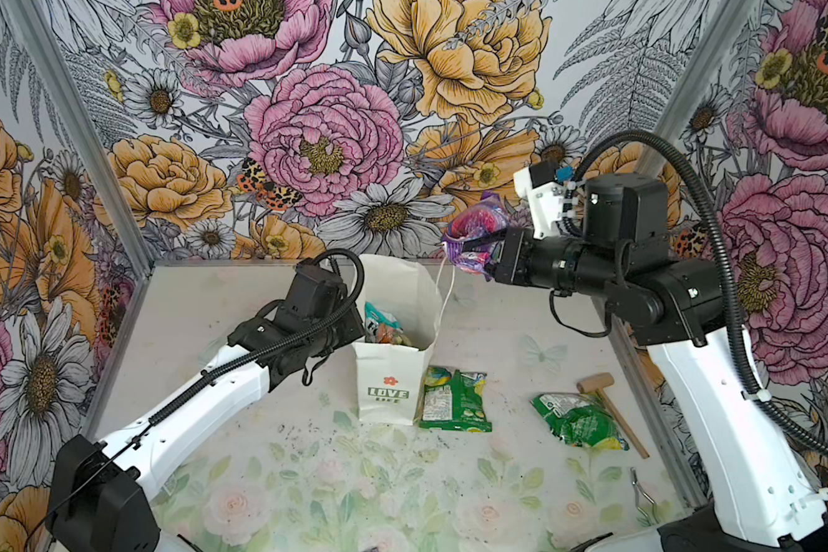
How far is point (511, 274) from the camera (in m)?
0.53
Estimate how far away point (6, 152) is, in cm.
78.1
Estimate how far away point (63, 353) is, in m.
0.93
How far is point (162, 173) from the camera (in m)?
1.07
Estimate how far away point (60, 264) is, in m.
0.93
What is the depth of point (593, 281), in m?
0.49
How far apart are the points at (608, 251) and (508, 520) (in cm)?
55.9
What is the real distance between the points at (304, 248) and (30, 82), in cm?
64.8
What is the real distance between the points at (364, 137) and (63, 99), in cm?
58.6
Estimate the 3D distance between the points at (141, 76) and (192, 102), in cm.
9.8
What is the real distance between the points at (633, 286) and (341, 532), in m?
0.63
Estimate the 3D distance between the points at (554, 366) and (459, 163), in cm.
49.6
